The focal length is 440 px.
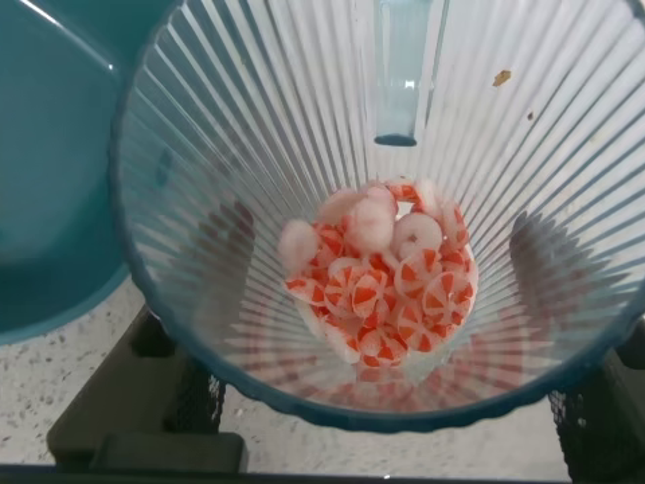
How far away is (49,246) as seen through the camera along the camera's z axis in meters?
0.237

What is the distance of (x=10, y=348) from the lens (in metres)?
0.235

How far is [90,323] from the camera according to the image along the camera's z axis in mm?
257

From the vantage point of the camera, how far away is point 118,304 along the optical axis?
0.874 ft

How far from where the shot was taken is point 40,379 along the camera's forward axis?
241 mm

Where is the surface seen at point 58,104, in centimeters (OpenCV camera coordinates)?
(-14.5, -7.6, 24.6)

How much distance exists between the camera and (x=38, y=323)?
199mm

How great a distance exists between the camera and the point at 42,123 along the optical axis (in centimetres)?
24.1

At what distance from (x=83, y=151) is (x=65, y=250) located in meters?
0.057

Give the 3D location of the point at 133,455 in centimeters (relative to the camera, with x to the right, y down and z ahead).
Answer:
(-2.7, 3.0, 6.3)

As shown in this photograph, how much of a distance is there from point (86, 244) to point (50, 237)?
19mm

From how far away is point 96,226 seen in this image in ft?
0.804

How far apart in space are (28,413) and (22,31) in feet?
0.667

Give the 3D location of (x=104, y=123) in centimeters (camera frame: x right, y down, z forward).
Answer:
(-12.6, -6.9, 25.8)

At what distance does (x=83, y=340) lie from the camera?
0.835 ft

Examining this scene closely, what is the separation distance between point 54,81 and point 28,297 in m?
0.119
